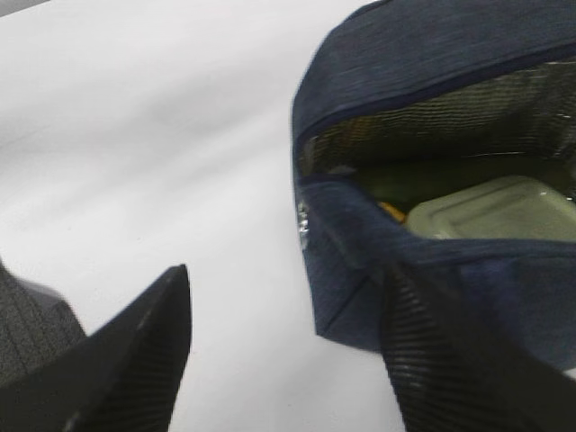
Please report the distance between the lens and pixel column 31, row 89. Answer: Somewhere near 49 cm.
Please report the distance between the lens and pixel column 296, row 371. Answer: Somewhere near 28 cm.
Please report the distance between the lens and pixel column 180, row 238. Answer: Somewhere near 36 cm.
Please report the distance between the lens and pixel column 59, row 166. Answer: Somewhere near 41 cm.
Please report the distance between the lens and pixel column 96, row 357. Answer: Somewhere near 8 cm.
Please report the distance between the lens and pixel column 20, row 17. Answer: Somewhere near 62 cm.
